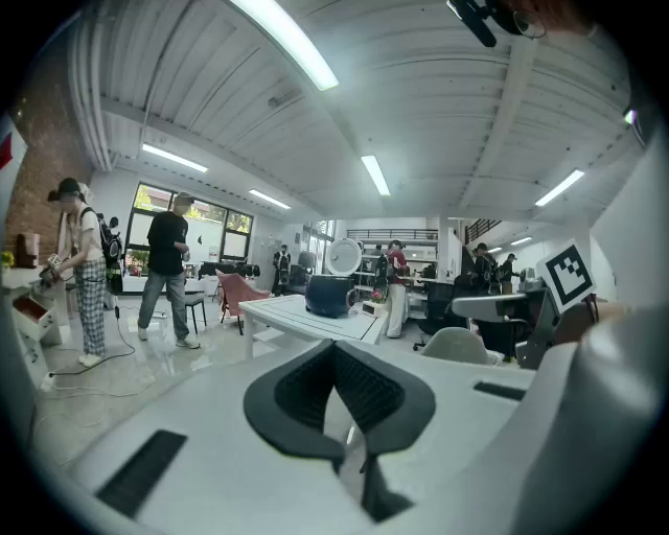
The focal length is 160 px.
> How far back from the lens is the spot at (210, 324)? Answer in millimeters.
~2072 mm
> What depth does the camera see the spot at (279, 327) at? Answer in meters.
~0.739 m
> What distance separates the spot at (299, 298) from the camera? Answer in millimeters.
~1248 mm
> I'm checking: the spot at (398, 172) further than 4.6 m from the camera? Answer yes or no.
no
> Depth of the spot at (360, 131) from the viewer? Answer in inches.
~68.6 in
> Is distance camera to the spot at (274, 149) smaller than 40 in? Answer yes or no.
no
